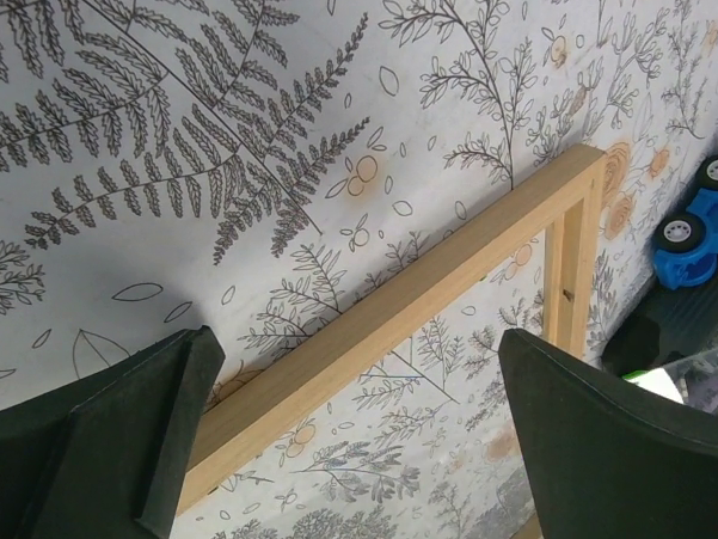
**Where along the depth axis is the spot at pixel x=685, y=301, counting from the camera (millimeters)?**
364

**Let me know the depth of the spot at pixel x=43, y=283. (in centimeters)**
11.8

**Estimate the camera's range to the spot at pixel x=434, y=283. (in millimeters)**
192

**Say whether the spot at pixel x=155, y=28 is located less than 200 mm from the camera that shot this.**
yes

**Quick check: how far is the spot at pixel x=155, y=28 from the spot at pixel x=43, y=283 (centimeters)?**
6.3

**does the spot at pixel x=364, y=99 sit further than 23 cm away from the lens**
no

